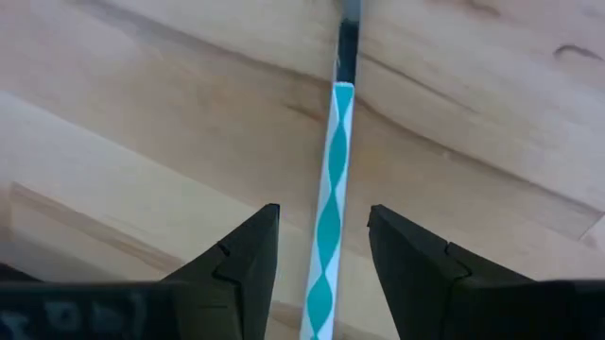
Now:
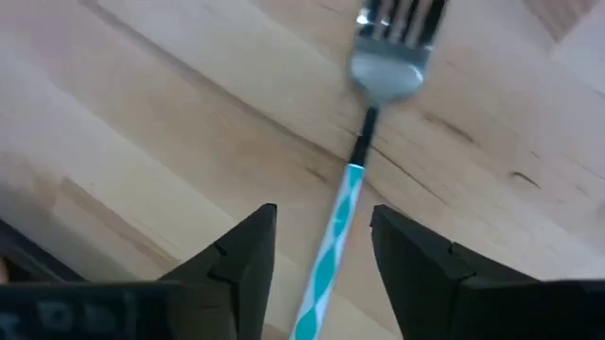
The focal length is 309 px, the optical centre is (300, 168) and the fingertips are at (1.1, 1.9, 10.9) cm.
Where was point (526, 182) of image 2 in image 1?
[577, 57]
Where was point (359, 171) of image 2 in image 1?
[348, 91]
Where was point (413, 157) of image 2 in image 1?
[416, 56]
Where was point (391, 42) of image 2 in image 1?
out of view
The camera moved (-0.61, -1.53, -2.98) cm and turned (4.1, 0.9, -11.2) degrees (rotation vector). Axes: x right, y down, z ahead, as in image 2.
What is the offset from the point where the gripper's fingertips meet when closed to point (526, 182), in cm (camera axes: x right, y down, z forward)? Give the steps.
Match in image 1: (577, 57)
Lens distortion: small
Corrected for the turn = (577, 57) rotated by (-4.1, -0.9, 11.2) degrees = (578, 136)
Disparity in x = 578 - 526 = 52 px
Pixels from centre = 578 - 300 = 278 px
Depth = (focal length * move right - pixels from centre * move ahead) / disparity = (309 * (-0.61) - 278 * (-2.98)) / 52 = (-188.49 - (-828.44)) / 52 = 639.95 / 52 = 12.3 cm
Right of the camera = (x - centre x) * depth / focal length = (526 - 300) * 12.3 / 309 = 9.0 cm
Down from the camera = (y - centre y) * depth / focal length = (182 - 168) * 12.3 / 309 = 0.6 cm
Offset = (right, down, depth) - fingertips = (9.0, 0.6, 12.3) - (1.1, 1.9, 10.9) = (7.9, -1.3, 1.4) cm
If I closed now, would that point be between the fingertips? no
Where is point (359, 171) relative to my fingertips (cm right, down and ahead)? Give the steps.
Match in image 1: (348, 91)
Lens distortion: small
Corrected for the turn = (348, 91) rotated by (-4.1, -0.9, 11.2) degrees = (354, 124)
Disparity in y = 124 - 171 = -47 px
Pixels from centre = 124 - 168 = -44 px
Depth = (focal length * move down - pixels from centre * move ahead) / disparity = (309 * (-1.53) - (-44) * (-2.98)) / (-47) = (-472.77 - 131.12) / (-47) = -603.89 / (-47) = 12.8 cm
Right of the camera = (x - centre x) * depth / focal length = (359 - 300) * 12.8 / 309 = 2.4 cm
Down from the camera = (y - centre y) * depth / focal length = (171 - 168) * 12.8 / 309 = 0.1 cm
Offset = (right, down, depth) - fingertips = (2.4, 0.1, 12.8) - (1.1, 1.9, 10.9) = (1.3, -1.8, 1.9) cm
If I closed now, would that point be between the fingertips? no
